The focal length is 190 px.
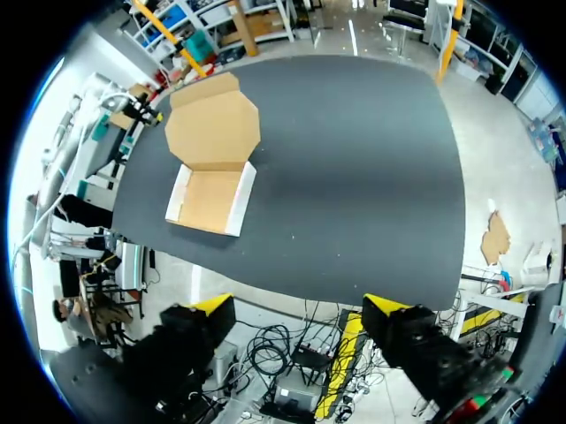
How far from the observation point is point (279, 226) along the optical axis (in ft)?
1.125

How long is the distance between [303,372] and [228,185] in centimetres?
103.4

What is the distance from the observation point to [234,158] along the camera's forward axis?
0.333 meters

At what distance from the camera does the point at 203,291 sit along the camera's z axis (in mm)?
1202

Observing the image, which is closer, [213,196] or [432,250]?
[432,250]

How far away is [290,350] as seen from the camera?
35.26 inches

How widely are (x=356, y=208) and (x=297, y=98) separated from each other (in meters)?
0.321

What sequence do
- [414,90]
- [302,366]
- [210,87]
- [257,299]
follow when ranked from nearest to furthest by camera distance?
1. [210,87]
2. [414,90]
3. [302,366]
4. [257,299]

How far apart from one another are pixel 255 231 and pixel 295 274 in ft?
0.367

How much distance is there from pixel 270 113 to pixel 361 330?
111.9 cm

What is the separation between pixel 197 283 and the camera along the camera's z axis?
122.3 cm

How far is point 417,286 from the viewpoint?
272 mm

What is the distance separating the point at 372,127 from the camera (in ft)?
1.105

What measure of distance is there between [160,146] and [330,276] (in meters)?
0.691

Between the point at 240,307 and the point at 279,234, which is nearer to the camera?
the point at 279,234

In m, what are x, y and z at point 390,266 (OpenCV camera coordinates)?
(0.166, 0.070, 0.290)

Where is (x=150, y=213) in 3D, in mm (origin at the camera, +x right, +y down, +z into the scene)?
(-445, -41, 440)

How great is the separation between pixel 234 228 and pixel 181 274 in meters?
1.300

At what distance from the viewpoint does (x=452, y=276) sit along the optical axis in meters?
0.257

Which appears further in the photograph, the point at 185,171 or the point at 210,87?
the point at 185,171

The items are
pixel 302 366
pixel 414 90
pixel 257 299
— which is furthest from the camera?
pixel 257 299

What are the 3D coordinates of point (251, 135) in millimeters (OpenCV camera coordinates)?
(-78, -160, 292)

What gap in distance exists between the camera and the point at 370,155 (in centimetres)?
32.8
